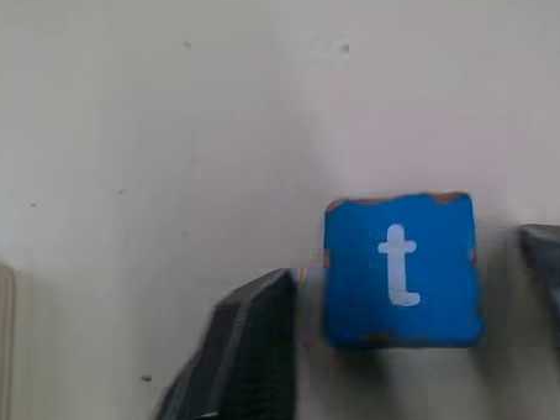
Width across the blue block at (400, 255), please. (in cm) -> To grasp the blue block at (400, 255), the gripper must open about 3 cm.
